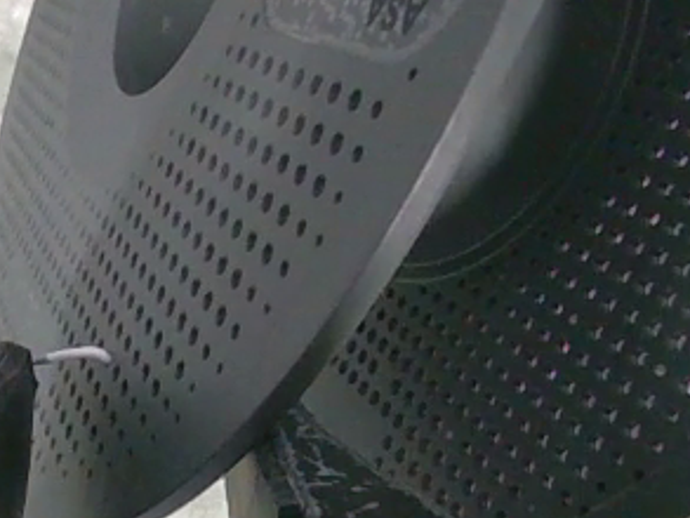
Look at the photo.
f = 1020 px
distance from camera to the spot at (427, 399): 18.1 cm.
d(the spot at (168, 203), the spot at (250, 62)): 2.3 cm.
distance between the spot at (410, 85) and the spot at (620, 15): 7.9 cm.
